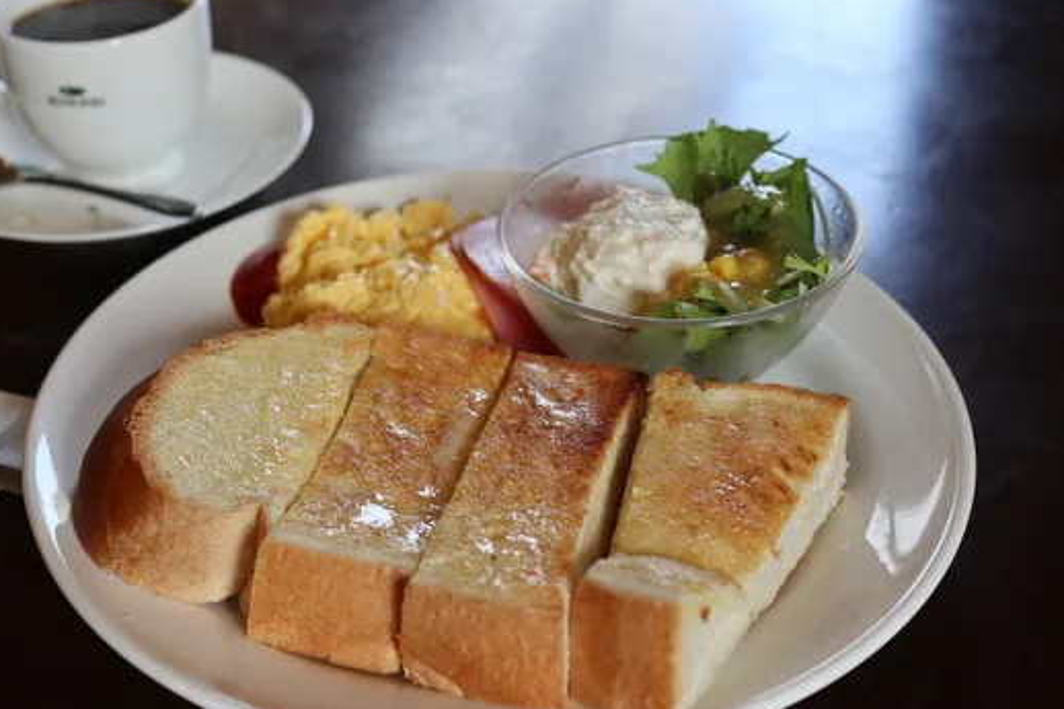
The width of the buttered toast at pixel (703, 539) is 4.5 centimeters.
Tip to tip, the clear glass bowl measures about 9.6 centimeters.
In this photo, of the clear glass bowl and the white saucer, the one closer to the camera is the clear glass bowl.
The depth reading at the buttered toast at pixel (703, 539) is 45.7 centimeters.
